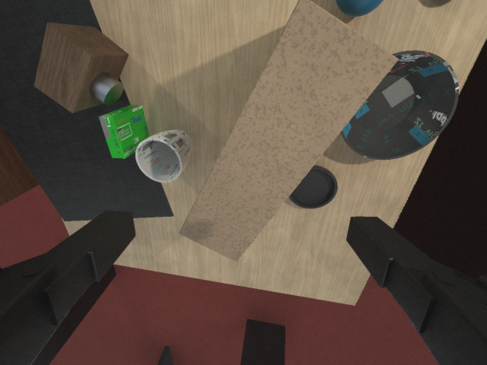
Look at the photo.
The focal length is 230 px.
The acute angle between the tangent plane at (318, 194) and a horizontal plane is 0°.
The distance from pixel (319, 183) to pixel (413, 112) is 5.0in.
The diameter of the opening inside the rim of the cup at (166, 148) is 2.0in.
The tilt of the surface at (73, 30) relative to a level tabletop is 90°.
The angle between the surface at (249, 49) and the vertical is 90°.
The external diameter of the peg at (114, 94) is 1.2in.
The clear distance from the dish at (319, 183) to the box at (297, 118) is 1.2in.
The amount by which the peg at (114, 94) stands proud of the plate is 0.7in.
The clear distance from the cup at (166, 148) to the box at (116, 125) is 0.6in.
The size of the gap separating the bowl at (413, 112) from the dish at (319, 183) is 1.7in.
